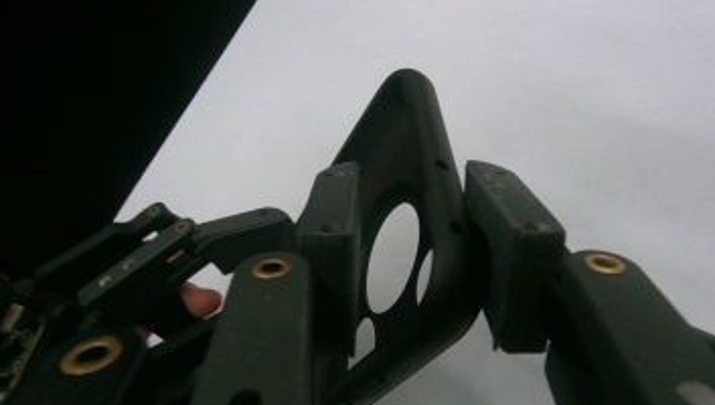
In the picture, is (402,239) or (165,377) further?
(402,239)

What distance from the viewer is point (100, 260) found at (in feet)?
0.574

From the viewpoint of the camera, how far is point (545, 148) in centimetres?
20.6

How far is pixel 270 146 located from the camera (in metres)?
0.354

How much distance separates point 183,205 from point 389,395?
27.4cm

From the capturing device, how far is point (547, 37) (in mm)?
231

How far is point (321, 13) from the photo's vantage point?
1.277ft

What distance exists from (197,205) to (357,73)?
180 millimetres

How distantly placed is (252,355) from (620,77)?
0.686 ft

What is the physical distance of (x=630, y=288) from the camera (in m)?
0.064

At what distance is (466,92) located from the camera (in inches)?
9.86

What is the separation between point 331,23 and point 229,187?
161 mm

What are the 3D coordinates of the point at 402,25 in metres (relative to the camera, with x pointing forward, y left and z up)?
(0.311, -0.032, 0.125)

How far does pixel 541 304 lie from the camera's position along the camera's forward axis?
0.240 feet

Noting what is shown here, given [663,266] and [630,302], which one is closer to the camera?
[630,302]

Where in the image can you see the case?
(408, 128)

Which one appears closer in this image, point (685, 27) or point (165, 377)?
point (165, 377)

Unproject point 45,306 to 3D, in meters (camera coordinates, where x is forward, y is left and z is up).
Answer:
(0.162, 0.112, -0.037)
